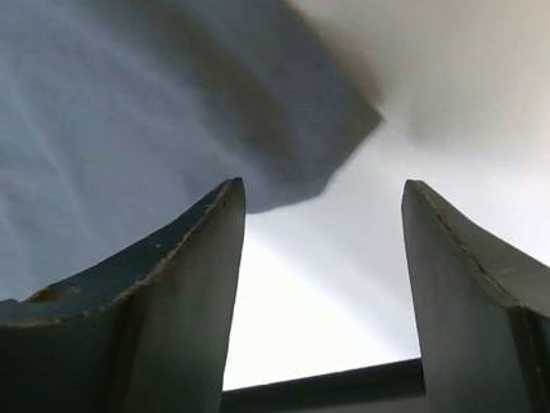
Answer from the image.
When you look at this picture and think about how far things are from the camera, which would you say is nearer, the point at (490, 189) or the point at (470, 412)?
the point at (470, 412)
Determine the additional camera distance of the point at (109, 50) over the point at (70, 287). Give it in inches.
4.5 inches
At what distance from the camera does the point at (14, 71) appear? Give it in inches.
8.1 inches
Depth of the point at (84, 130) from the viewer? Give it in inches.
8.4 inches
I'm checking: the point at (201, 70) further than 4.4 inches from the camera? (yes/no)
yes
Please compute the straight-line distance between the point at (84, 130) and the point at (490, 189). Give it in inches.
6.5 inches
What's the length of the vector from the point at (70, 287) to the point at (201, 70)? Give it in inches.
4.9 inches
